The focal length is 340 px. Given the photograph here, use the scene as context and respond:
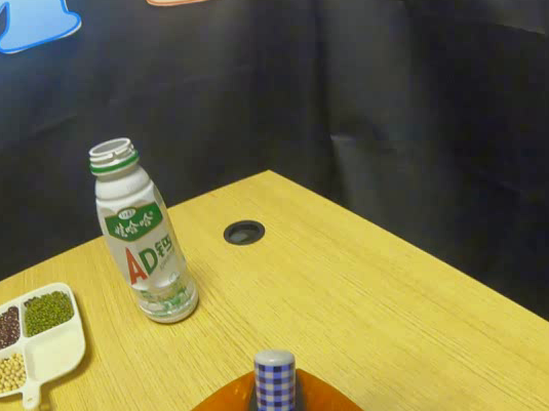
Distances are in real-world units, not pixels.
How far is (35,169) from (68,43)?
256 mm

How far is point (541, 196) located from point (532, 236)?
95 mm

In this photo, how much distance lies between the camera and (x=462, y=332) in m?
0.235

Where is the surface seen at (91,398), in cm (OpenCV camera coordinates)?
(-16.3, 18.5, 21.4)

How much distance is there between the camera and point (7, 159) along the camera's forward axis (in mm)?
420

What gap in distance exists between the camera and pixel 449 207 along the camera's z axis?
0.631 meters

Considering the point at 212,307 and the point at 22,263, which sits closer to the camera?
the point at 212,307

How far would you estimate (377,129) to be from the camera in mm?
685

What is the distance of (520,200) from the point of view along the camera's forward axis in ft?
1.681

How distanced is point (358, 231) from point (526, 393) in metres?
0.280

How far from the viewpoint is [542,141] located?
45.1cm

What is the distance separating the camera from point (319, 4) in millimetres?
640

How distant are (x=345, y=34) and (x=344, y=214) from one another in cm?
49.6

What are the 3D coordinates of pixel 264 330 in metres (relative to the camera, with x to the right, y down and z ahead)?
(-0.009, 0.125, 0.275)

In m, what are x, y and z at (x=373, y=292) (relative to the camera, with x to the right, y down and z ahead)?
(0.094, 0.093, 0.299)

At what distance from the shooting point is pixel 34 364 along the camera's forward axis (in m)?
0.224

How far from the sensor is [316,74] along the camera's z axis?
0.719 meters

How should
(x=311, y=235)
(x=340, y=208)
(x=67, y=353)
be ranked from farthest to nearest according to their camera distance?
(x=340, y=208) → (x=311, y=235) → (x=67, y=353)

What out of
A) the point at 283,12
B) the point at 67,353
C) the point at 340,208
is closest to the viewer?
the point at 67,353

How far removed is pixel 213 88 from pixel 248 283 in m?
0.470

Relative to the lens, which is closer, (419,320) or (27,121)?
(419,320)

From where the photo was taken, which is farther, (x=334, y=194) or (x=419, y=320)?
(x=334, y=194)

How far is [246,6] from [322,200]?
516 mm
